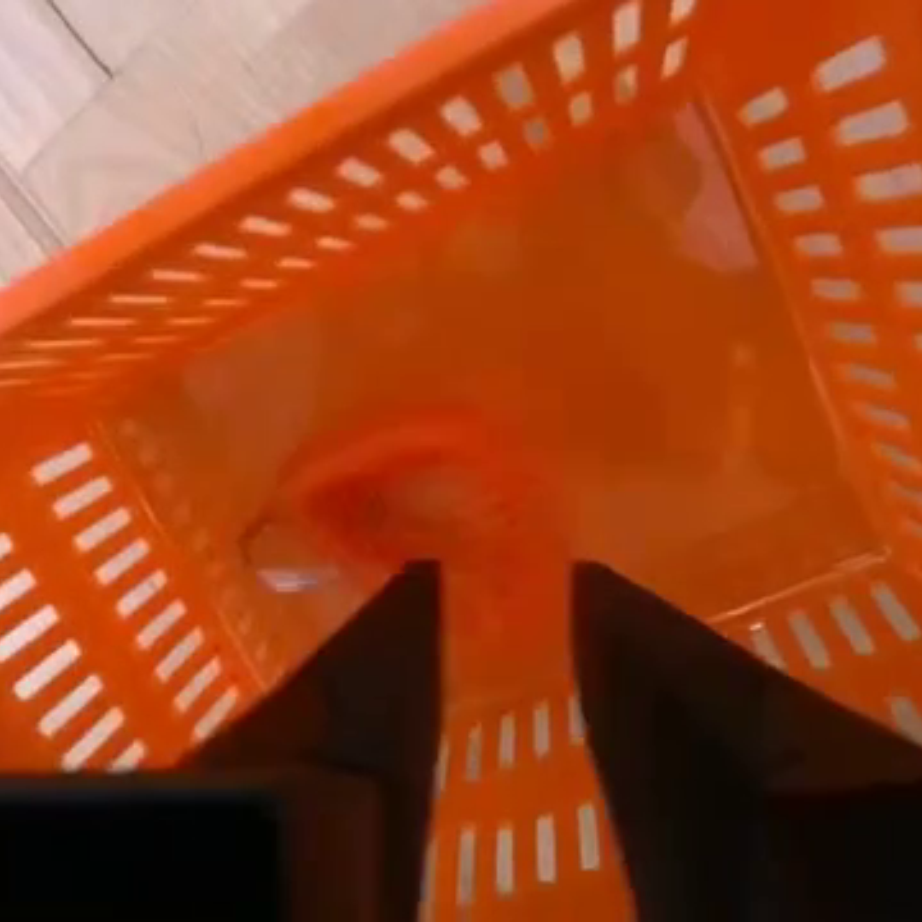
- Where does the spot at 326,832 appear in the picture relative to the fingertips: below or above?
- below
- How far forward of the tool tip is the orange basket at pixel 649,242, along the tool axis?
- ~2 in
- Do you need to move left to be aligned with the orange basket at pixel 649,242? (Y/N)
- N
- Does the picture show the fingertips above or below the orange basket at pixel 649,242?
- below
